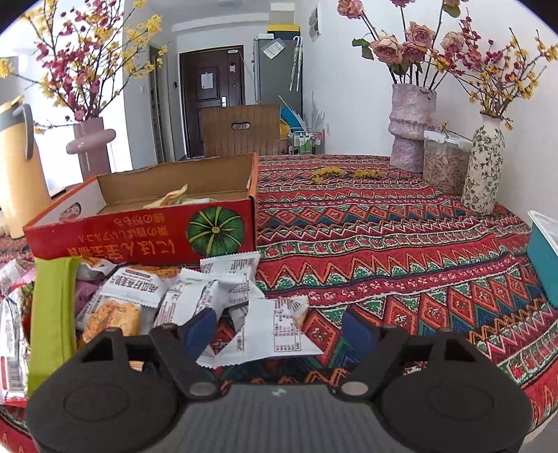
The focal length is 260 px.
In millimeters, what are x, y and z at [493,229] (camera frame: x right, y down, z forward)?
(360, -38, 325)

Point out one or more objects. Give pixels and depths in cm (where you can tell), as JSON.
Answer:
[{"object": "white packet", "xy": [275, 331]}, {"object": "teal container", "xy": [544, 258]}, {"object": "jar", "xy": [443, 167], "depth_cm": 44.8}]

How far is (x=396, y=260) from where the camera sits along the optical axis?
0.863 ft

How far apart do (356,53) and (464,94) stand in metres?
0.937

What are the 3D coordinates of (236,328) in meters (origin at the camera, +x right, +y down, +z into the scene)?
(-0.032, 0.057, 0.184)

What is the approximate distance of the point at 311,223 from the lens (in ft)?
1.115

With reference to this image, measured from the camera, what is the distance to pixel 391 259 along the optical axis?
26.5cm

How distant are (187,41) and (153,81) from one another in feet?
4.090

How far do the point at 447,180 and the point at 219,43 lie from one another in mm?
4663

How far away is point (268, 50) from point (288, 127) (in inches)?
48.55

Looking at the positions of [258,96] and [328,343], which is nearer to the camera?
[328,343]

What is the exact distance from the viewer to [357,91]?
1186 millimetres

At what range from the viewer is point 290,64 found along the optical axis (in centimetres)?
247.1

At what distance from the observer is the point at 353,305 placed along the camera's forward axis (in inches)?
8.17

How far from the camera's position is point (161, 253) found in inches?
9.94

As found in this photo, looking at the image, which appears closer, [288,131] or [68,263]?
[68,263]

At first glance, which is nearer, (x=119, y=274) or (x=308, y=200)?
(x=119, y=274)

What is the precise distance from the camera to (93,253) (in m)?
0.244
